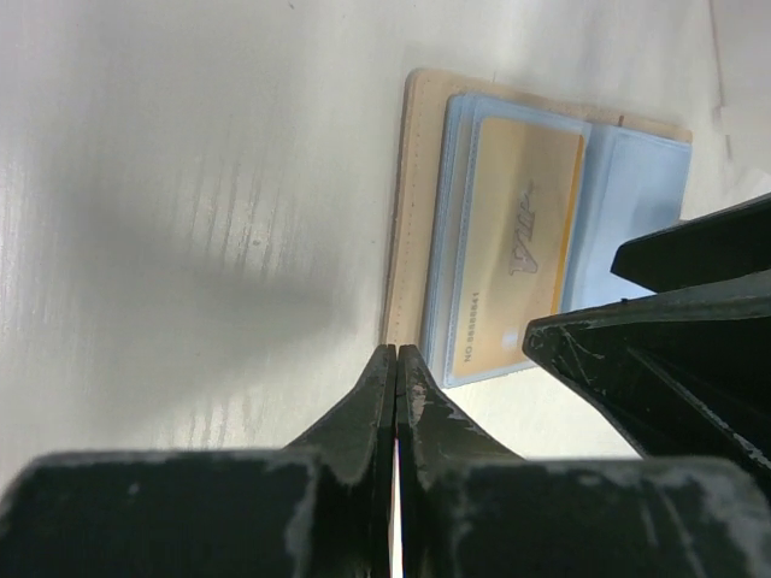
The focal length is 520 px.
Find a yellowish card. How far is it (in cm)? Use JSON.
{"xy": [529, 153], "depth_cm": 18.0}
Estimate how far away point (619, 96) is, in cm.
20.7
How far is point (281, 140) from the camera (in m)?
0.134
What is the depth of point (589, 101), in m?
0.197
